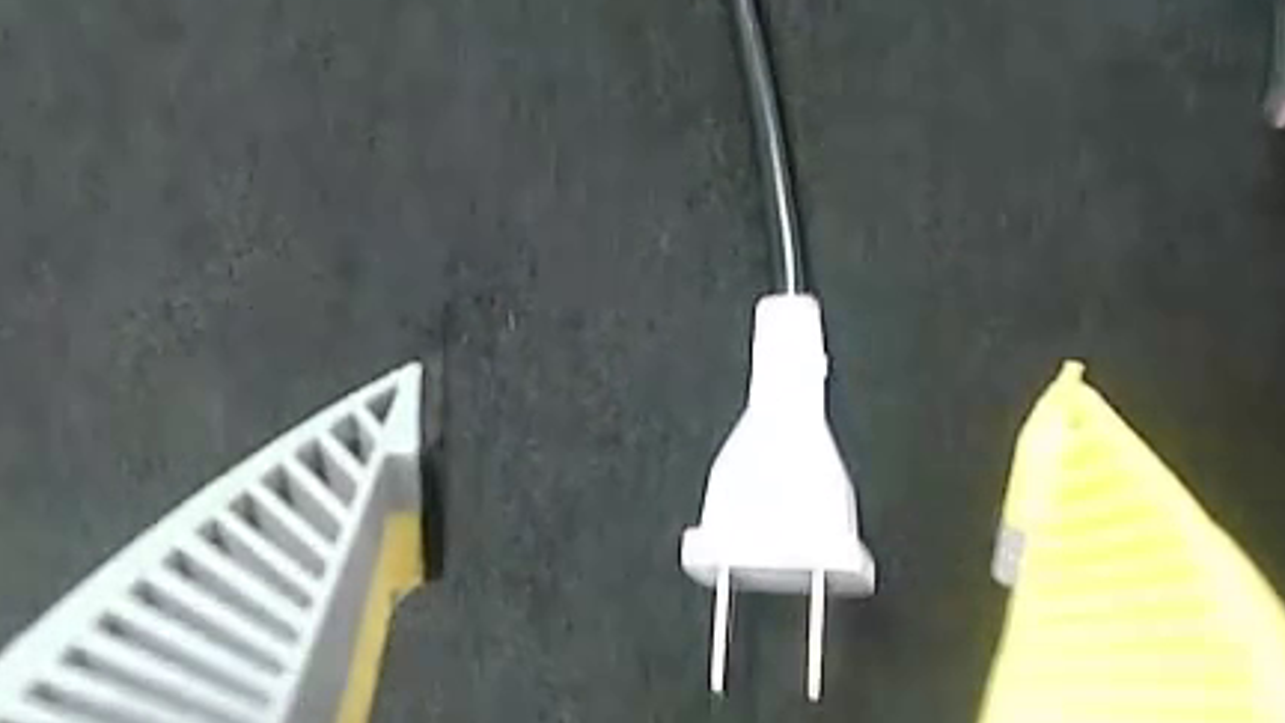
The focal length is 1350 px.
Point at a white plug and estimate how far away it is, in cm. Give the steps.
Position in the image: (780, 528)
Edge pixels: (699, 517), (851, 486)
Size in the image = √((851 - 699)² + (517 - 486)²) = 155 px
Real size ≈ 2.1 cm
Depth = focal length · real size / size in the image = 1350 · 2.1 / 155 = 18.3 cm
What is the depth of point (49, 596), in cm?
19.6
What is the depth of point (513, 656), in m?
0.19
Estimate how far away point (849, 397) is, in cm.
19.5
